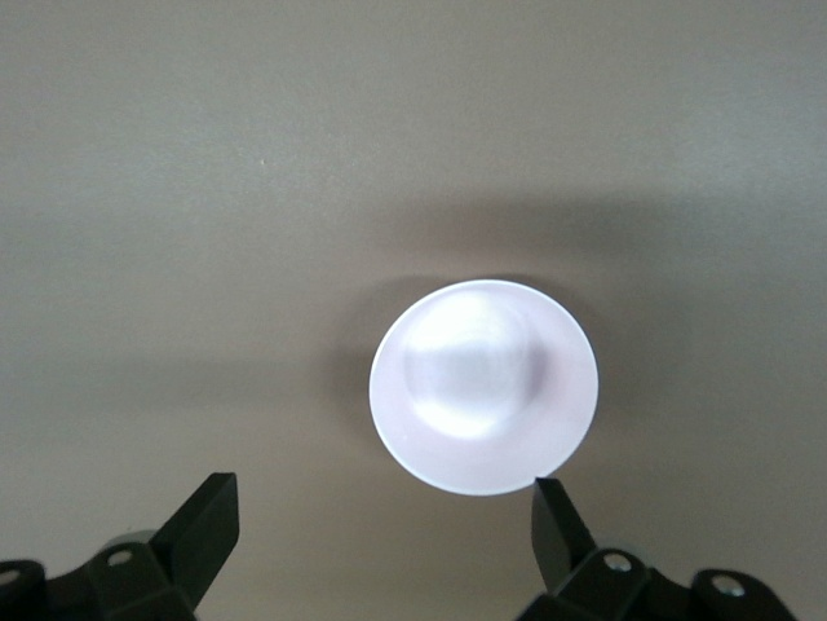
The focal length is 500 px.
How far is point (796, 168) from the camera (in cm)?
27.4
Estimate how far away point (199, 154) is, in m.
0.274
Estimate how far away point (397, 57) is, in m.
0.263
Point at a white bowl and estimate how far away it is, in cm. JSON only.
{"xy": [483, 374], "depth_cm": 29.9}
